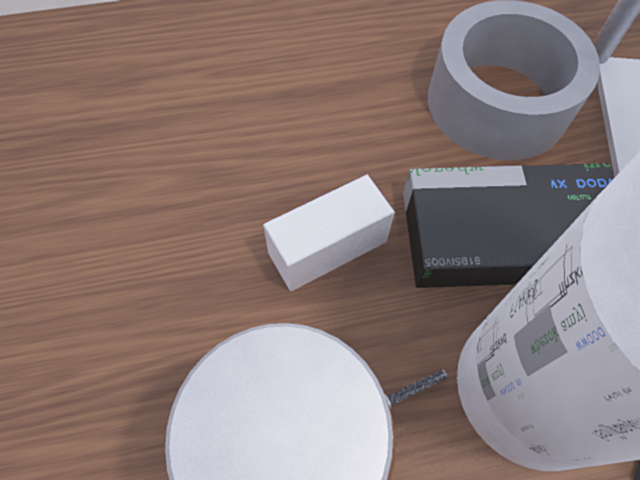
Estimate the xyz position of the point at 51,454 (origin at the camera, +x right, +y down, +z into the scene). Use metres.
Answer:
(-0.142, 0.113, 0.277)

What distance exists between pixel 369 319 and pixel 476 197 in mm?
98

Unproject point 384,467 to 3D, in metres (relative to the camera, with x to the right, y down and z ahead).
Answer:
(0.023, 0.080, 0.183)

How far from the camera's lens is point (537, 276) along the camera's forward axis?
0.650 ft

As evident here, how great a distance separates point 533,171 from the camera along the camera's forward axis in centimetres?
32.6

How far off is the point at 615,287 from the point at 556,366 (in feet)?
0.167

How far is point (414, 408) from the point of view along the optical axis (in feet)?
0.949

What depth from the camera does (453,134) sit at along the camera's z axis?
0.368 metres

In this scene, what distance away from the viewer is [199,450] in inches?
7.27

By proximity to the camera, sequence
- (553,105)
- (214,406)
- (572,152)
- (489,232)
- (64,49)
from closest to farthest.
(214,406) < (489,232) < (553,105) < (572,152) < (64,49)

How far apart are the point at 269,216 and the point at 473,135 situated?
0.149 m

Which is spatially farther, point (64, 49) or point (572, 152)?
point (64, 49)

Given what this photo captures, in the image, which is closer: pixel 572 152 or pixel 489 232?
pixel 489 232

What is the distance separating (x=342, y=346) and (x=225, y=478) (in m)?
0.062

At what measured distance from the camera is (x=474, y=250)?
300 millimetres

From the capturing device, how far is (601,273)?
0.484 ft

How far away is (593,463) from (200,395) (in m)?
0.170

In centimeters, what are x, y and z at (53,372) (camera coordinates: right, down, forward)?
(-15.1, 7.5, 29.6)

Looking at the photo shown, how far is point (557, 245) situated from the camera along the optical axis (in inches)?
7.46

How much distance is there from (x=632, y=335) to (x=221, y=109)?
0.314m

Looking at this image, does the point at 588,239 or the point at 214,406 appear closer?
the point at 588,239

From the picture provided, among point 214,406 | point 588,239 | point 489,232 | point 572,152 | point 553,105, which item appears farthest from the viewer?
point 572,152

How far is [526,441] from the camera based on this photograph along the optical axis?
23.9cm
